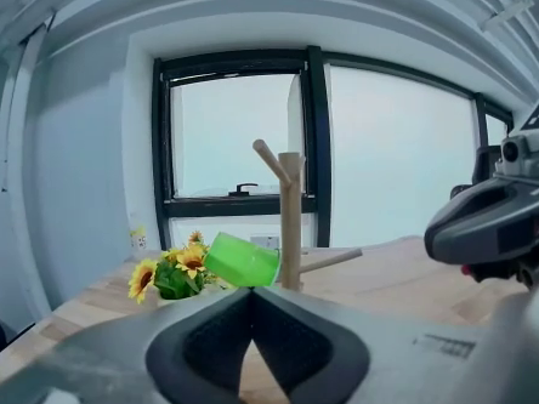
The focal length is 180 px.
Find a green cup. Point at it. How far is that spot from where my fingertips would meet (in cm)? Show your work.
Where the fingertips would meet: pixel (256, 276), depth ≈ 11.0 cm
Green cup: pixel (238, 261), depth ≈ 18.6 cm
Forward = object depth − fingertip depth = 18.6 − 11.0 = 7.6 cm
Right of the fingertips ≈ -1.4 cm
Down from the fingertips ≈ 2.0 cm
Straight-line distance = √(forward² + right² + down²) = √(7.6² + (-1.4)² + 2.0²) = 8.0 cm
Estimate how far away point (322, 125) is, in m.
0.879
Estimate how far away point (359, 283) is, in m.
0.445
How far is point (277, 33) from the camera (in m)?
0.752
